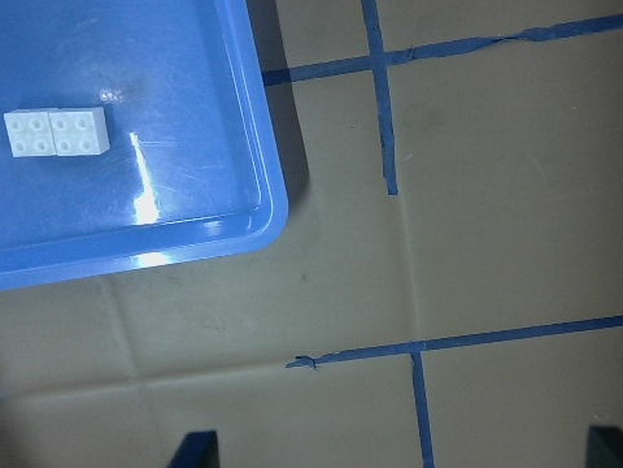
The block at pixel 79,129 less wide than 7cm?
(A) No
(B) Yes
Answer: B
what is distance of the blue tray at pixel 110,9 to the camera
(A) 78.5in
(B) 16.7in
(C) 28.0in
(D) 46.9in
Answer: B
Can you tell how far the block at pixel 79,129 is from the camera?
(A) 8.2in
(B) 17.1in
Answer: B
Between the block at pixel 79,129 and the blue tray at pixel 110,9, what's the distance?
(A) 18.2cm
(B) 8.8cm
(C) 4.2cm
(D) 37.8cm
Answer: B
